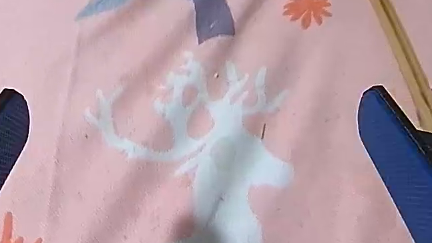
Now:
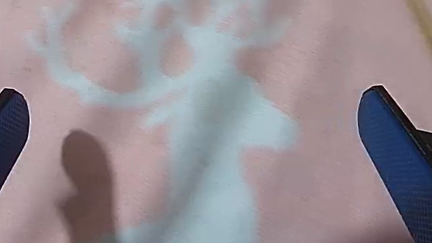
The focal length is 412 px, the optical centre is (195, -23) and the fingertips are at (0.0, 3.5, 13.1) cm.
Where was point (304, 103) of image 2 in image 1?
[298, 152]
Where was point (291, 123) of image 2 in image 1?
[288, 167]
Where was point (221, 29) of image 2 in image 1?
[233, 101]
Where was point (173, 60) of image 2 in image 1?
[197, 125]
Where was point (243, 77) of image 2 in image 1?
[250, 135]
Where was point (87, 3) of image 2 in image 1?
[131, 87]
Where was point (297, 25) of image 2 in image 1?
[293, 94]
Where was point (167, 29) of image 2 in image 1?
[193, 103]
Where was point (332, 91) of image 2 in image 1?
[321, 141]
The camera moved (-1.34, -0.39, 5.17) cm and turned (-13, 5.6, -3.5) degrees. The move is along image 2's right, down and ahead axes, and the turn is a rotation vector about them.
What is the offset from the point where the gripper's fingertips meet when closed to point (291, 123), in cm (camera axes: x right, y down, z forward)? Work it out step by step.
Match in image 1: (288, 167)
Lens distortion: too large to triangulate
Depth by eye ~ 13.7 cm
Right of the camera ~ 3.4 cm
Down from the camera ~ 5.2 cm
Offset = (right, down, depth) - fingertips = (3.4, 5.2, 13.7) - (0.0, 3.5, 13.1) = (3.4, 1.7, 0.6) cm
If I closed now, would that point be between the fingertips? maybe
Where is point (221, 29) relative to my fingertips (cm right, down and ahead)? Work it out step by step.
Match in image 1: (233, 101)
Lens distortion: small
Corrected for the turn = (233, 101) rotated by (13, -5.6, 3.5) degrees = (187, 5)
Shift in x = 187 - 221 = -34 px
Pixels from centre = 187 - 195 = -8 px
Depth = (focal length * move right - pixels from centre * move ahead) / shift = (412 * (-1.34) - (-8) * 5.17) / (-34) = (-552.08 - (-41.36)) / (-34) = -510.72 / (-34) = 15.0 cm
Right of the camera = (x - centre x) * depth / focal length = (221 - 195) * 15.0 / 412 = 0.9 cm
Down from the camera = (y - centre y) * depth / focal length = (29 - (-23)) * 15.0 / 412 = 1.9 cm
Offset = (right, down, depth) - fingertips = (0.9, 1.9, 15.0) - (0.0, 3.5, 13.1) = (0.9, -1.6, 1.9) cm
If I closed now, would that point be between the fingertips? no
